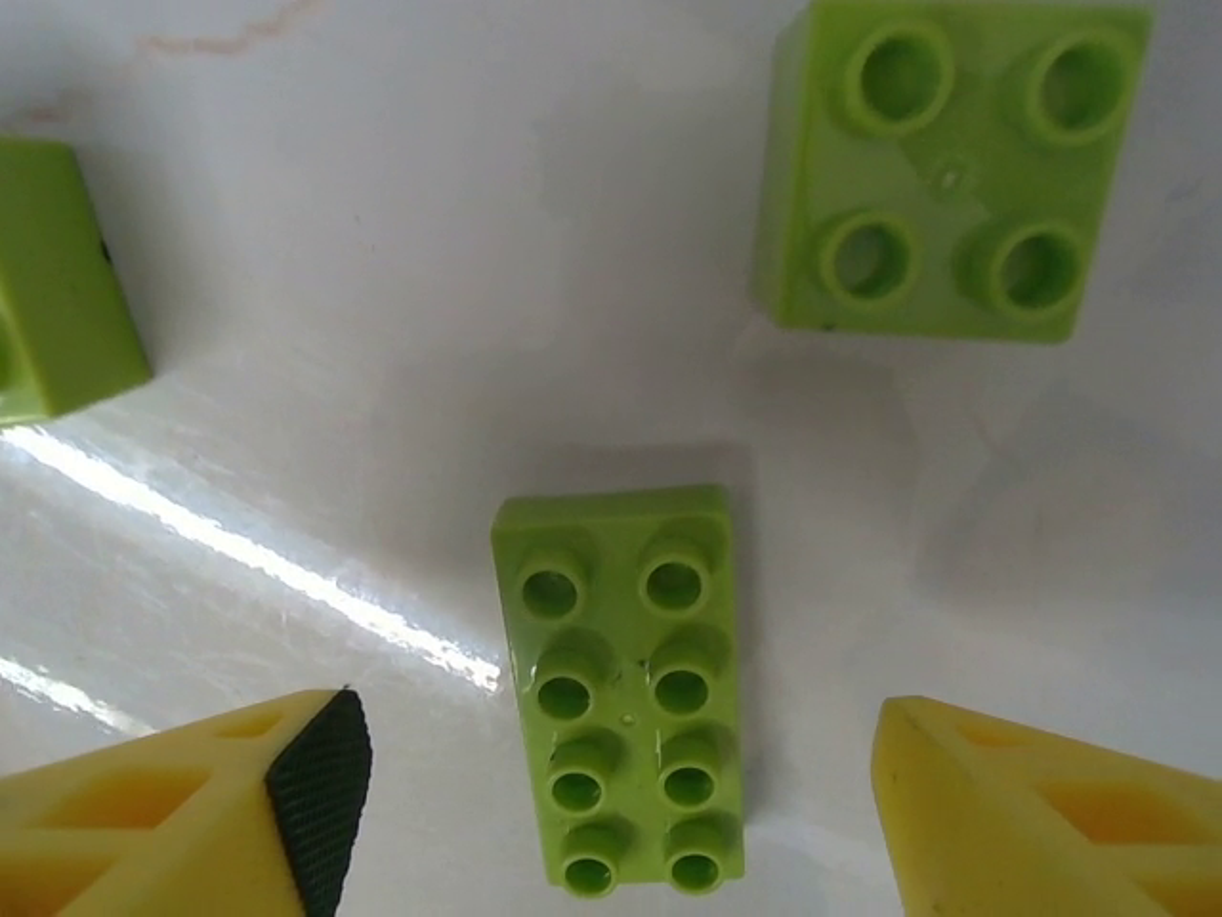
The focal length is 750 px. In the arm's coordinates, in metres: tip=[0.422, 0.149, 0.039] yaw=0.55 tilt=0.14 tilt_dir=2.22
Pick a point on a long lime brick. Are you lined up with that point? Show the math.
Long lime brick: pixel (621, 686)
Where the gripper would land: (619, 672)
Offset right in the picture ~ 0.000 m
Offset up in the picture ~ -0.004 m
Picture right, in the arm's axes = (cos(yaw), sin(yaw)) = (cos(0.55), sin(0.55)) = (0.853, 0.523)
Picture up, in the arm's axes = (-sin(yaw), cos(yaw)) = (-0.523, 0.853)
Move = offset right * picture right + offset up * picture up = 0.000 * (0.853, 0.523) + (-0.004) * (-0.523, 0.853) = (0.002, -0.003) m
Goal = tip + move = (0.422, 0.149) + (0.002, -0.003) = (0.424, 0.146) m
Length of the move = sqrt(0.002**2 + (-0.003)**2) = 0.004 m
Lined up (within 0.02 m)? 0.004 < 0.02, so yes
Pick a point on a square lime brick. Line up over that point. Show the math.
Square lime brick: pixel (949, 172)
Where the gripper would land: (619, 672)
Offset right in the picture ~ 0.033 m
Offset up in the picture ~ 0.065 m
Picture right, in the arm's axes = (cos(yaw), sin(yaw)) = (cos(0.55), sin(0.55)) = (0.853, 0.523)
Picture up, in the arm's axes = (-sin(yaw), cos(yaw)) = (-0.523, 0.853)
Move = offset right * picture right + offset up * picture up = 0.033 * (0.853, 0.523) + 0.065 * (-0.523, 0.853) = (-0.006, 0.073) m
Goal = tip + move = (0.422, 0.149) + (-0.006, 0.073) = (0.416, 0.222) m
Length of the move = sqrt((-0.006)**2 + 0.073**2) = 0.073 m
Lined up before moving (within 0.02 m)? 0.073 >= 0.02, so no
